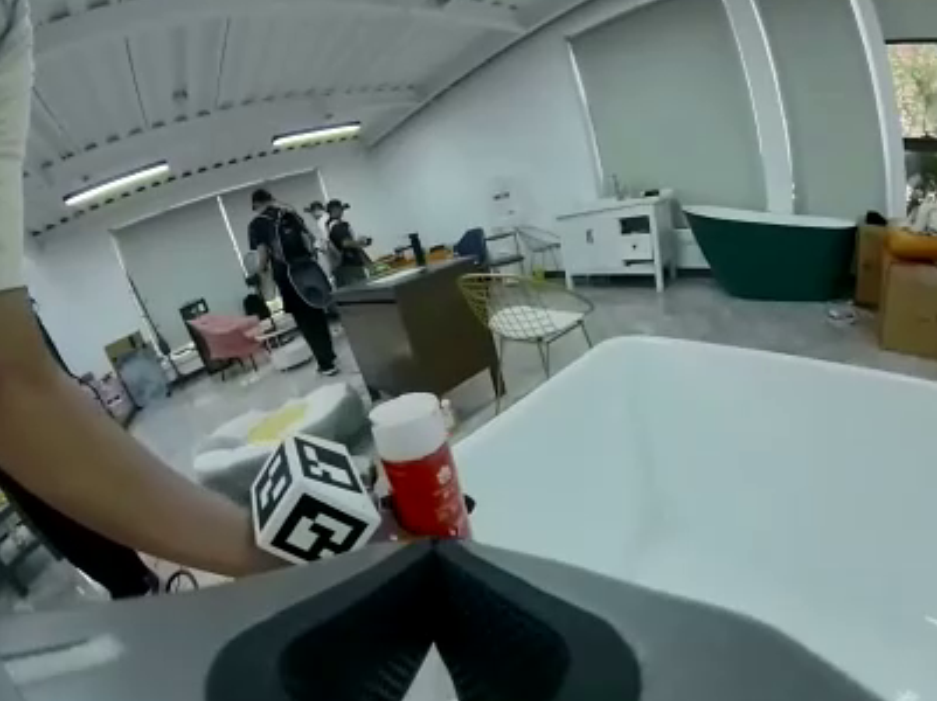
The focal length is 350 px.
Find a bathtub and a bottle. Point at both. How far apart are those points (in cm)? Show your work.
Bathtub: at (748, 253), depth ≈ 178.0 cm
Bottle: at (412, 440), depth ≈ 25.3 cm
Offset in the image plane ≈ 221.0 cm
Depth offset = 178.0 - 25.3 = 152.7 cm
Straight-line distance = √(offset in the image plane² + depth offset²) = √(221.0² + 152.7²) = 268.6 cm
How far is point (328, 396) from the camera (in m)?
1.805
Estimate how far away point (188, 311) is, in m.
4.202
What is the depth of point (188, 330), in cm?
451.2
